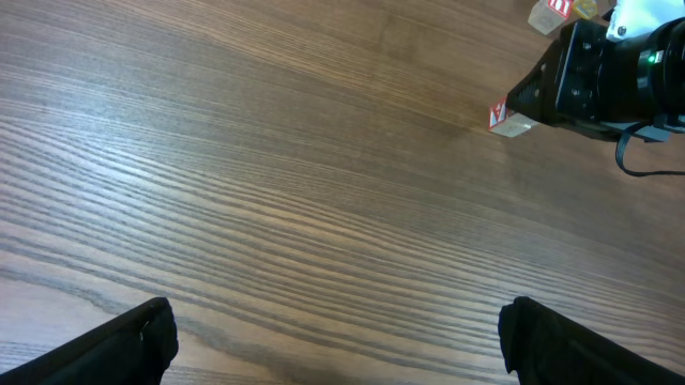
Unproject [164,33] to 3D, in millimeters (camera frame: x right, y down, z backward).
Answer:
(-161, -143, -309)

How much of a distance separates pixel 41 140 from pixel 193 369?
21.4 cm

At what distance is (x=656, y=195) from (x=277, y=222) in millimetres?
451

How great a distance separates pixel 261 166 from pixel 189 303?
12.5 centimetres

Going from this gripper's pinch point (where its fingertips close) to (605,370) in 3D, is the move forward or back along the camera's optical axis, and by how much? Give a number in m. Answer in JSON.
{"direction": "back", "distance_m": 0.033}

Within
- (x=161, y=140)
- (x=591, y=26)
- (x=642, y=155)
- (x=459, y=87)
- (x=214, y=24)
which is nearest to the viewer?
(x=591, y=26)

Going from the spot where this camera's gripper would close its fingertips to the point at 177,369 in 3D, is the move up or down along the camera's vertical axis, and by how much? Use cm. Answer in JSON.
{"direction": "down", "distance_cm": 10.0}

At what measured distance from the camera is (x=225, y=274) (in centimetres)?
28.2

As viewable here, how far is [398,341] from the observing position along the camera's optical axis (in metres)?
0.305

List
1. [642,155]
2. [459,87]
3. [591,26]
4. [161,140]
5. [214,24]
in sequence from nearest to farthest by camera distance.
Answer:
[591,26] → [161,140] → [214,24] → [459,87] → [642,155]

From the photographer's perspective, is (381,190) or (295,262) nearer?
(295,262)

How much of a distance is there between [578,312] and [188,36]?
469 millimetres

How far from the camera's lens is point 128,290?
263 millimetres

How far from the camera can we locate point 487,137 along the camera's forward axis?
372mm

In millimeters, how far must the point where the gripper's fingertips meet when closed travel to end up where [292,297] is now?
207

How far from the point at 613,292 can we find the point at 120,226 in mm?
485

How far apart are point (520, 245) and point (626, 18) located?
210 mm

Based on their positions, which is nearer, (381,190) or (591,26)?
(591,26)

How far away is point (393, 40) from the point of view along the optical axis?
367mm

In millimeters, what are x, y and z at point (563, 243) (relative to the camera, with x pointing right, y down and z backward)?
(235, 54, -369)

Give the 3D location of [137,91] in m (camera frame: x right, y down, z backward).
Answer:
(-0.175, -0.087, -0.293)

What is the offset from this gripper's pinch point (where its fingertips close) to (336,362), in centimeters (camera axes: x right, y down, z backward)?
(-0.5, 10.7, -19.4)

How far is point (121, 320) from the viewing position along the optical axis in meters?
0.078

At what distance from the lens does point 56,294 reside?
25.1 cm

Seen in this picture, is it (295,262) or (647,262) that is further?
(647,262)

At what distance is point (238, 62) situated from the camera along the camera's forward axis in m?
0.320

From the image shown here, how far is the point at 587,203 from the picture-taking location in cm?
38.7
